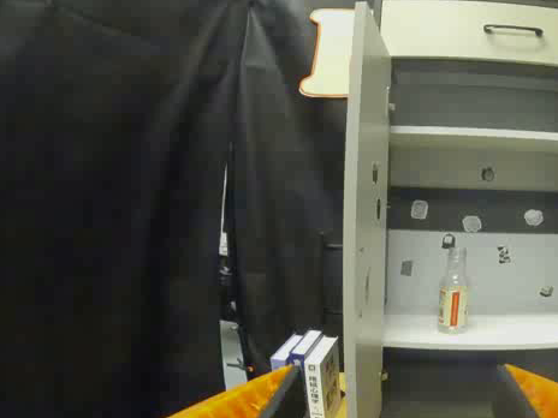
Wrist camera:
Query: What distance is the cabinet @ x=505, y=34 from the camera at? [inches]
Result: 20.7 in
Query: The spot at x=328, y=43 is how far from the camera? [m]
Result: 0.949 m
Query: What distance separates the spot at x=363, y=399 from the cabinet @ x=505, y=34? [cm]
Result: 72.6 cm
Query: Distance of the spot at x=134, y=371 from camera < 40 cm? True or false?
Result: false
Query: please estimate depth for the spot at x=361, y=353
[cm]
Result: 46.3 cm
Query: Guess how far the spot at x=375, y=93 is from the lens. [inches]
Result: 20.0 in
